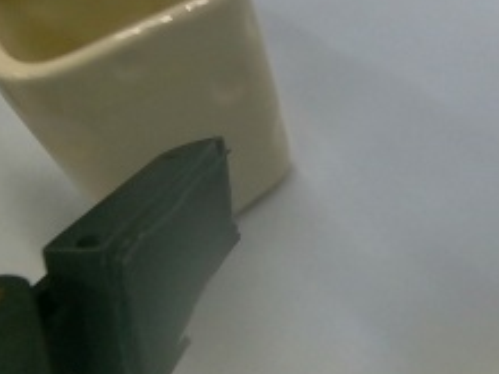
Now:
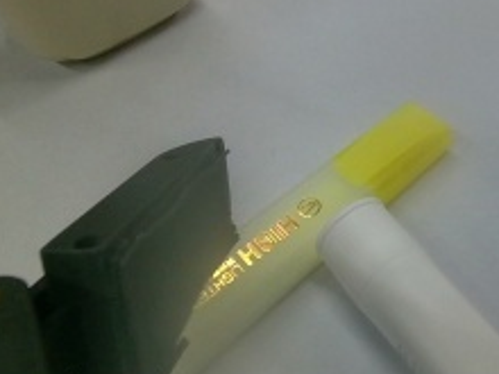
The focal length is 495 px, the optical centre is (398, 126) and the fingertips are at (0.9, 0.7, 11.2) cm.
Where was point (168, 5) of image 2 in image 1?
[266, 181]
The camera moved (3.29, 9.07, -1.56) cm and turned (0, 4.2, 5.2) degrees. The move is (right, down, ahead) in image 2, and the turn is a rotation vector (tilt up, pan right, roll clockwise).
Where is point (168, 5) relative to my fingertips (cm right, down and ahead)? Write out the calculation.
In image 1: (266, 181)
Lens distortion: small
Corrected for the turn = (266, 181) rotated by (0, -4.2, -5.2) degrees = (232, 196)
Parallax in y = 196 - 5 = 191 px
Pixels from centre = 196 - 126 = 70 px
Depth = (focal length * move down - pixels from centre * move ahead) / parallax = (495 * 9.07 - 70 * (-1.56)) / 191 = (4489.65 - (-109.2)) / 191 = 4598.85 / 191 = 24.1 cm
Right of the camera = (x - centre x) * depth / focal length = (168 - 398) * 24.1 / 495 = -11.2 cm
Down from the camera = (y - centre y) * depth / focal length = (5 - 126) * 24.1 / 495 = -5.9 cm
From the fingertips = (right, down, depth) - fingertips = (-11.2, -5.9, 24.1) - (0.9, 0.7, 11.2) = (-12.1, -6.6, 12.9) cm
Between the fingers? no
